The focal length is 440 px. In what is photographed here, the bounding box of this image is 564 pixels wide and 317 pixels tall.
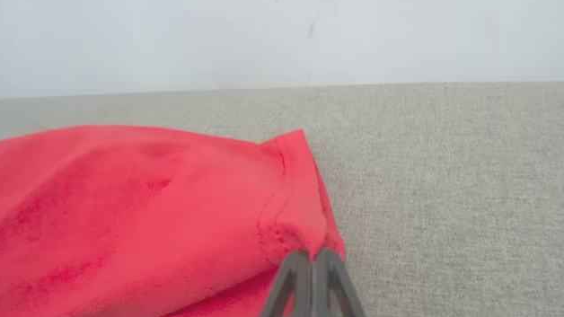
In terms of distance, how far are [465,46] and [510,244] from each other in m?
0.343

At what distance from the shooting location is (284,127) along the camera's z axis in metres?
0.299

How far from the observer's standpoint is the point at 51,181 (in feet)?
0.578

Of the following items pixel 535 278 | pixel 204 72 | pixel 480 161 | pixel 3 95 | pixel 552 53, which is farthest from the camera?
pixel 3 95

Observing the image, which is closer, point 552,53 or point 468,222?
point 468,222

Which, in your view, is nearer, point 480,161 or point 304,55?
point 480,161

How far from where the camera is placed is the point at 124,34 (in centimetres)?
57.9

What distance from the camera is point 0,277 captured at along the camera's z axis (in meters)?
0.162

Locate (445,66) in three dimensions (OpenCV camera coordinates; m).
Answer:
(0.178, -0.098, 0.485)

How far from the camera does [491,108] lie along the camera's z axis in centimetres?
28.9

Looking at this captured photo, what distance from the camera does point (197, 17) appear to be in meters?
0.542

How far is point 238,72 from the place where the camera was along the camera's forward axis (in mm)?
559

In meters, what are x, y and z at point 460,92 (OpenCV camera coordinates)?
(0.129, -0.047, 0.317)

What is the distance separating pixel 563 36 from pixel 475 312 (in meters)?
0.395

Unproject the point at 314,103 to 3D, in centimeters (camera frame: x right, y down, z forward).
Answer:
(2.6, -3.9, 33.4)

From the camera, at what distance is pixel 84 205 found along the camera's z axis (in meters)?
0.175

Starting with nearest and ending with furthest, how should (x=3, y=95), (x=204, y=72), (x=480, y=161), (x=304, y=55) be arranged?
(x=480, y=161), (x=304, y=55), (x=204, y=72), (x=3, y=95)

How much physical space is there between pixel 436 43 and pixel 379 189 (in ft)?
1.011

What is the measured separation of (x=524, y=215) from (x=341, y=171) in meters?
0.096

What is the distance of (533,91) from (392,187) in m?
0.163

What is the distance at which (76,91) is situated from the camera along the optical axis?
640mm

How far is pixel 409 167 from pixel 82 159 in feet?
0.512

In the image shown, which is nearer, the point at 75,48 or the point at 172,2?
the point at 172,2
